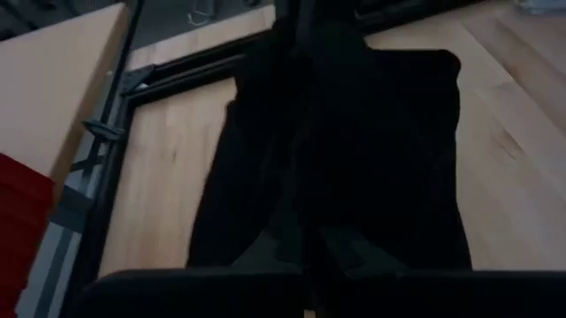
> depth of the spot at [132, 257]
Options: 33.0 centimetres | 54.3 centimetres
33.0 centimetres
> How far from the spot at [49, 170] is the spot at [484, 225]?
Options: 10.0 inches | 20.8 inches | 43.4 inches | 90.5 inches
20.8 inches
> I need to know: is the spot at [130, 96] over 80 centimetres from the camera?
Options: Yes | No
No
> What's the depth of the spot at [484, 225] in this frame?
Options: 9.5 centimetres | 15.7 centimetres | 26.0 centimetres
26.0 centimetres
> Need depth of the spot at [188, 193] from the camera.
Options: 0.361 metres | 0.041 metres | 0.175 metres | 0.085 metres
0.361 metres
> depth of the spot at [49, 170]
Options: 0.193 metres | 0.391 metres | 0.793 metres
0.391 metres
